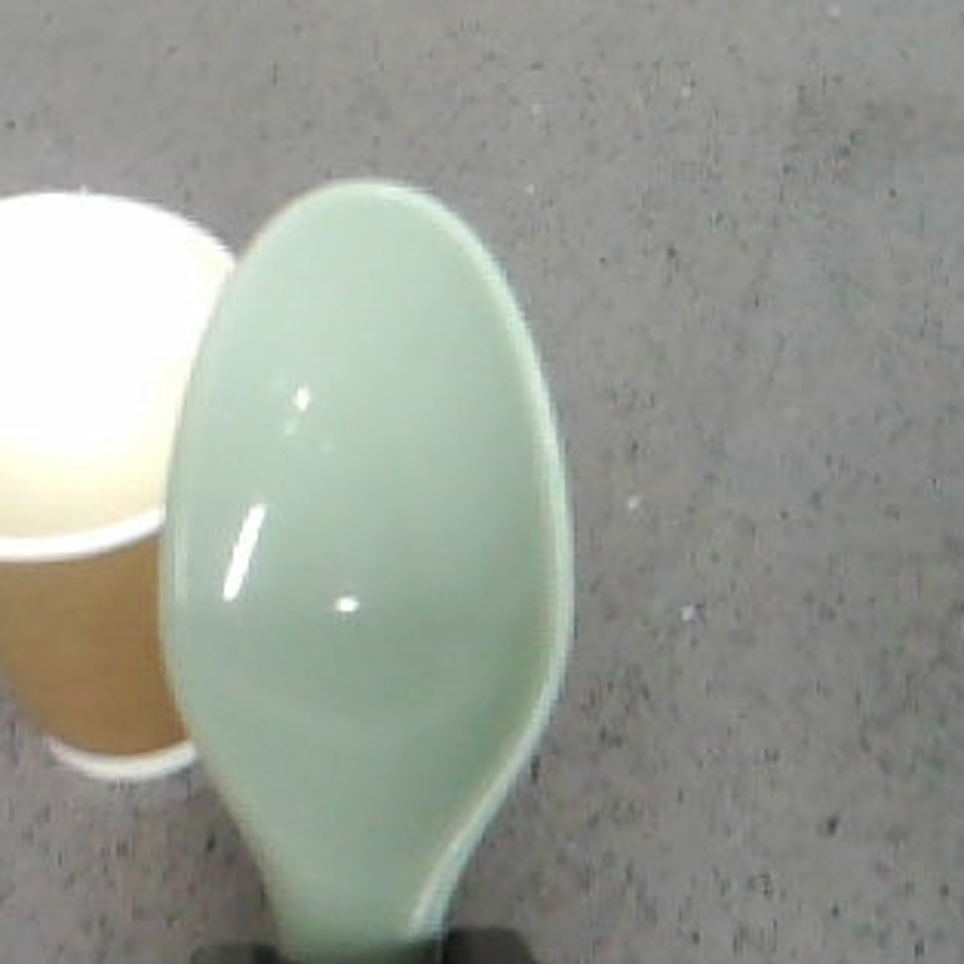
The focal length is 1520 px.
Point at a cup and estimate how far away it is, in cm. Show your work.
Position in the image: (19, 449)
Edges: (2, 674), (38, 193)
Span in pixels = √((38 - 2)² + (674 - 193)²) = 482 px
Actual span ≈ 10.1 cm
Depth = focal length × actual span / span in pixels = 1520 × 10.1 / 482 = 31.9 cm
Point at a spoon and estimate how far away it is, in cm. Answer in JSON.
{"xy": [369, 575], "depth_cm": 13.4}
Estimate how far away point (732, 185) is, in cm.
49.1
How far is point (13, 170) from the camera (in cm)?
49.1
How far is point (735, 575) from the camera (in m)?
0.418
